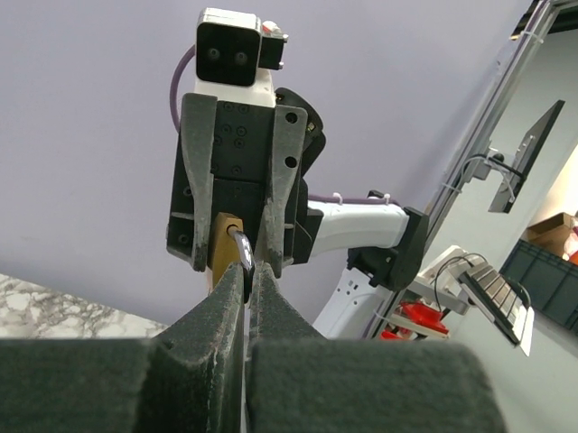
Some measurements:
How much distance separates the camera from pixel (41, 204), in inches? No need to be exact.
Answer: 30
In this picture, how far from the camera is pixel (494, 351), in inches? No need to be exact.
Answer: 103
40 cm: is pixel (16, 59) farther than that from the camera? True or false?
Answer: True
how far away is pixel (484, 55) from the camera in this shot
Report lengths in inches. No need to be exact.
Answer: 32
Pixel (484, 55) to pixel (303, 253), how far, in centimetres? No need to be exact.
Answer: 69
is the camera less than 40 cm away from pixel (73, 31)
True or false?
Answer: False
